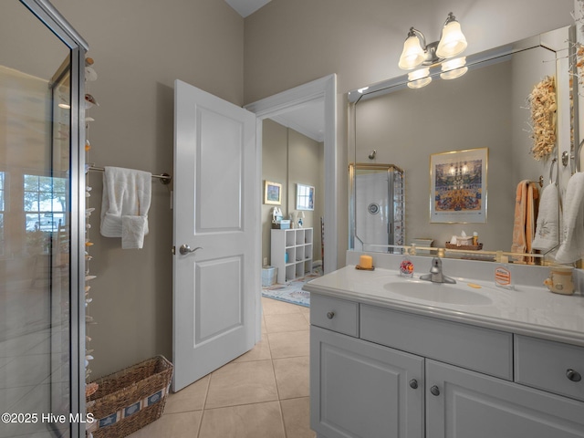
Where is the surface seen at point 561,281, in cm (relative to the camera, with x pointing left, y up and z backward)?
(-110, -25, -105)

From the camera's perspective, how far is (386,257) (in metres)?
1.57

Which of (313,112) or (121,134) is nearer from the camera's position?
(121,134)

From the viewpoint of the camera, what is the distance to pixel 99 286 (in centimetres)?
150

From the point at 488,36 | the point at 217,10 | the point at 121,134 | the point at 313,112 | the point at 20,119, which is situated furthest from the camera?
the point at 313,112

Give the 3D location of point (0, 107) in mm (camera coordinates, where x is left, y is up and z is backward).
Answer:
(982, 377, -875)

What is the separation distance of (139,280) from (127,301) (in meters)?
0.14

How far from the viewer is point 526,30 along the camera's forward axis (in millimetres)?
1219

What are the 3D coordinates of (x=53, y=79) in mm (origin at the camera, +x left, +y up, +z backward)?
(951, 555, -1034)

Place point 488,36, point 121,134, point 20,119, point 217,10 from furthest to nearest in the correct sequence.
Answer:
point 217,10 → point 121,134 → point 488,36 → point 20,119

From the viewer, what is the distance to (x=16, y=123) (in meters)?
0.92

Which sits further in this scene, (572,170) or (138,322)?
(138,322)

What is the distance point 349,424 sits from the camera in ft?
3.69

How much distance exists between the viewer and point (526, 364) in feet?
2.56

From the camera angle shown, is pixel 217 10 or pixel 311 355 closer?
pixel 311 355

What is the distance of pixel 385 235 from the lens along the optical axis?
5.24 ft

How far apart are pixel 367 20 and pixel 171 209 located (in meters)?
1.82

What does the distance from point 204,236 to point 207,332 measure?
2.31 ft

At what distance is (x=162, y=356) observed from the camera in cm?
176

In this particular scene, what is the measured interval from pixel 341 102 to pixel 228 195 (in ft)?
3.51

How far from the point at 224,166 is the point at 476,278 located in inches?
69.3

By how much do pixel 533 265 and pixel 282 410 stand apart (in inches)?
61.1

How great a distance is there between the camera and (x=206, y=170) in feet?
6.16
